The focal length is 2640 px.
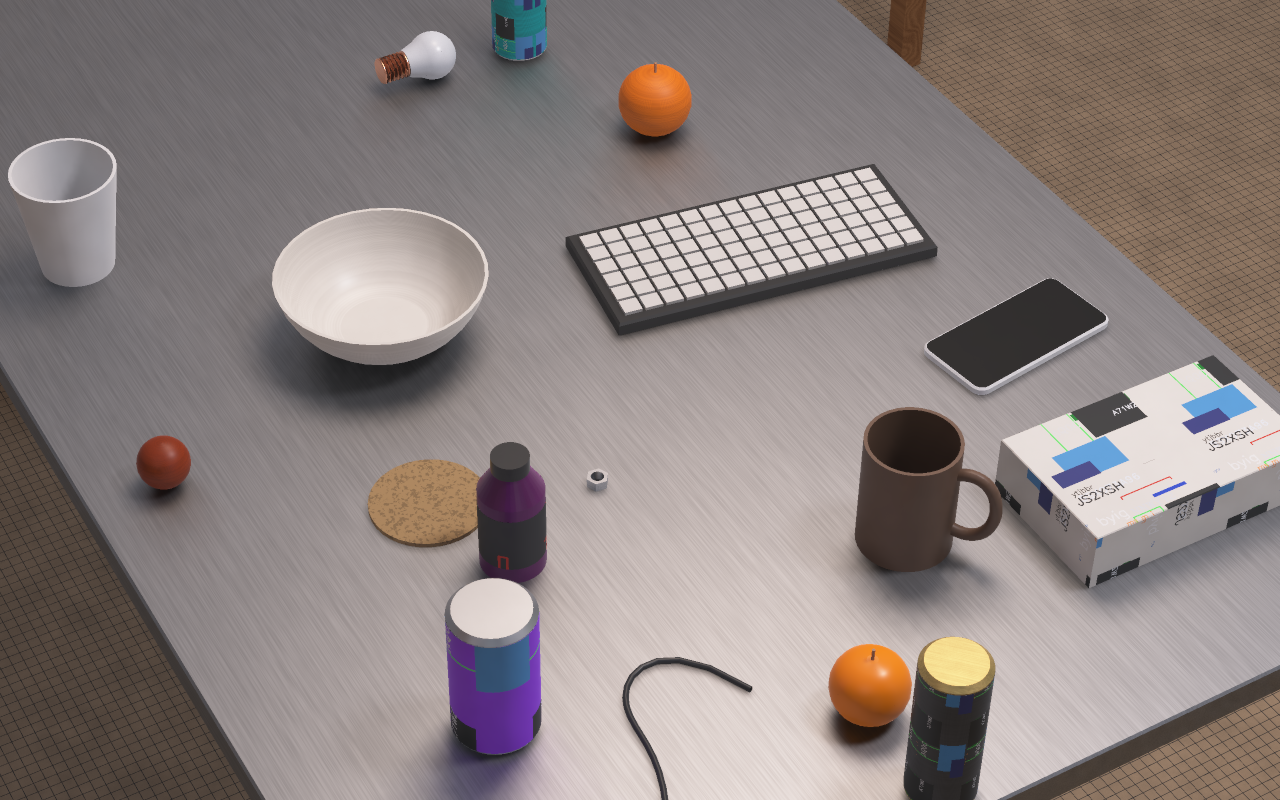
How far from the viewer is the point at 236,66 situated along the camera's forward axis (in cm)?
253.6

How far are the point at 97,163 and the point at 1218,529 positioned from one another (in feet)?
3.261

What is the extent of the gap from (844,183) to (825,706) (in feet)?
2.004

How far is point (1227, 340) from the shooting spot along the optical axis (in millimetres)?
3645

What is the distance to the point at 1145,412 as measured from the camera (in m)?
2.101

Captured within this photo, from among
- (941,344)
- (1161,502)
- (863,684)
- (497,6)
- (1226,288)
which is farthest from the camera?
(1226,288)

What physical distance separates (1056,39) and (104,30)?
2.004m

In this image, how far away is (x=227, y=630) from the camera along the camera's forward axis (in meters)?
1.991

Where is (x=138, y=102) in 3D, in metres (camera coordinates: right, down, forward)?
(-0.473, -0.281, 2.491)

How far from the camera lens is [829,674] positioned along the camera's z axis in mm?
1964

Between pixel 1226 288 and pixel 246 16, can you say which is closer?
pixel 246 16

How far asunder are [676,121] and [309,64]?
37.4 centimetres

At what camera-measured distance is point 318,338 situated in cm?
215.8

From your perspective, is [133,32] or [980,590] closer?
[980,590]

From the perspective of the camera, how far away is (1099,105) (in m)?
4.052

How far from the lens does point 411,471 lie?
2.116m

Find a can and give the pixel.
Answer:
(494, 665)

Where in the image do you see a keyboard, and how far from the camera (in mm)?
[748, 248], 2312 mm

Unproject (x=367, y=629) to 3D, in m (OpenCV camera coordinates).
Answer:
(-0.206, 0.173, 1.993)
